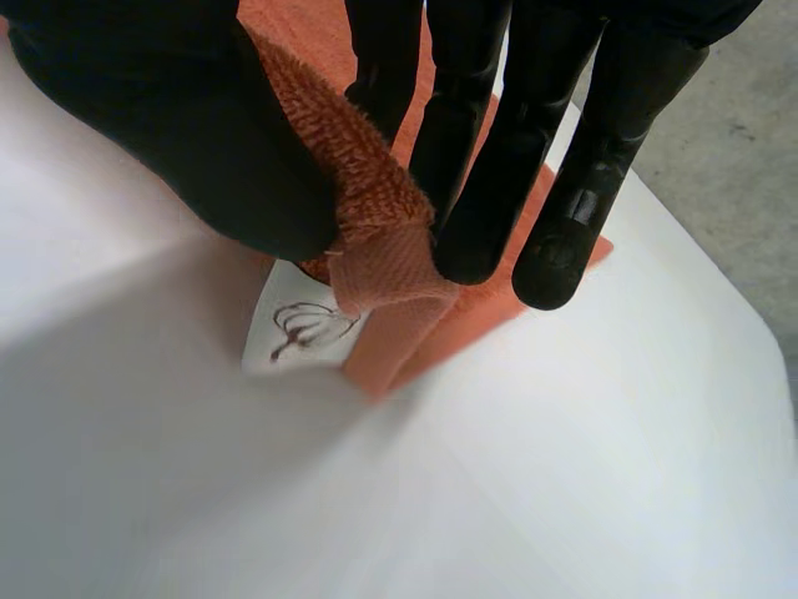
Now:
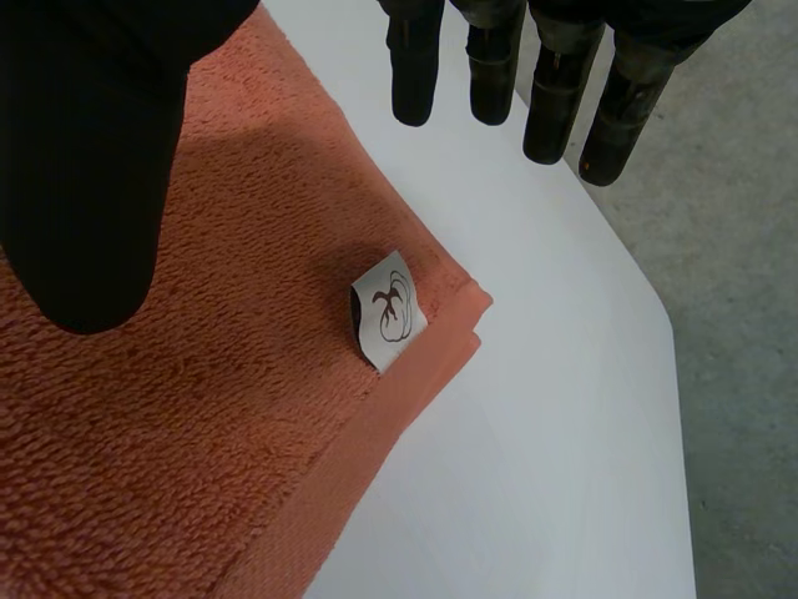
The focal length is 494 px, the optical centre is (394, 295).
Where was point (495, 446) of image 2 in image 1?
[600, 473]
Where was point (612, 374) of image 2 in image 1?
[715, 404]
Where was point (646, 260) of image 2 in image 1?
[746, 283]
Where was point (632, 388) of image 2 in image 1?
[738, 418]
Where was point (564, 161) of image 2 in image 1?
[649, 190]
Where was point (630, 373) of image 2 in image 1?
[735, 403]
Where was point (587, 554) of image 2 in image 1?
[700, 582]
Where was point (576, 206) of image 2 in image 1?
[665, 235]
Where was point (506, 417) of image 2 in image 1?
[609, 446]
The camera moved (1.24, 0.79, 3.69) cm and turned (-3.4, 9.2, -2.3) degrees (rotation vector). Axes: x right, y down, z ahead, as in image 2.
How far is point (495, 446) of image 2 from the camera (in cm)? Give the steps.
In image 1: (600, 473)
Lens distortion: small
With the camera's turn undone = (600, 473) rotated by (3.4, -9.2, 2.3) degrees = (503, 439)
Disparity in x = 503 − 495 = 8 px, too small to triangulate
Depth ≈ 21.7 cm
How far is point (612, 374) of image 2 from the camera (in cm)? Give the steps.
In image 1: (715, 404)
Lens distortion: small
With the camera's turn undone = (715, 404) rotated by (3.4, -9.2, 2.3) degrees = (606, 376)
Disparity in x = 606 − 612 = -6 px, too small to triangulate
Depth ≈ 36.9 cm
